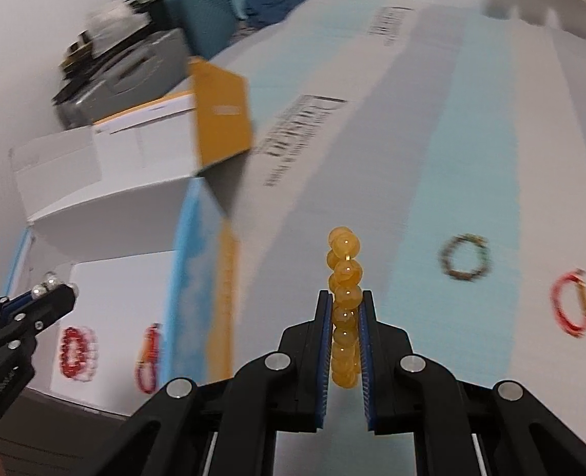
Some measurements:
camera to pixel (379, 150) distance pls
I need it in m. By my estimate, pixel (379, 150) is 0.455 m from the camera.
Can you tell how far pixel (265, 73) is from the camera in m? The image puts pixel (265, 73) at a depth of 0.714 m.
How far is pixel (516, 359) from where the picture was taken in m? Measured from the camera, pixel (516, 359) is 0.238 m away.
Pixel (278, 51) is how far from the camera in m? In this image, the depth of pixel (278, 51) is roughly 0.786 m.
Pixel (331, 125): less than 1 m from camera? yes
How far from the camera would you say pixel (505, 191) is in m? From where the picture was taken, pixel (505, 191) is about 0.358 m away.
